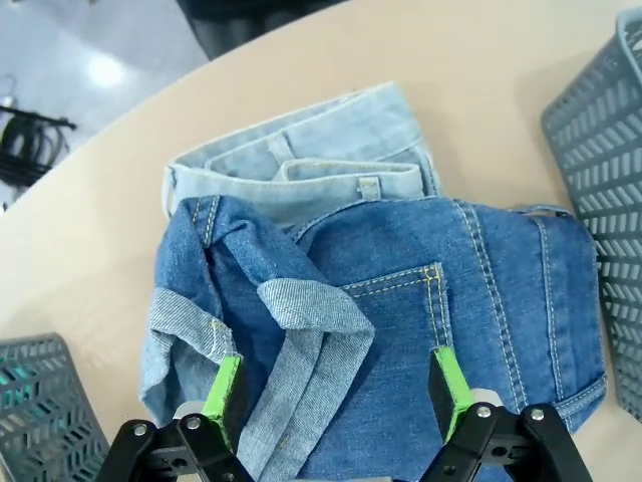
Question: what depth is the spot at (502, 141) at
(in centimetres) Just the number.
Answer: 23.6

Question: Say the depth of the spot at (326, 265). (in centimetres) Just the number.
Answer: 20.1

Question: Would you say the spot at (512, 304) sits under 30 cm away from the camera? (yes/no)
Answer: Yes.

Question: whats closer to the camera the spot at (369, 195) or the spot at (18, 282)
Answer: spot at (369, 195)

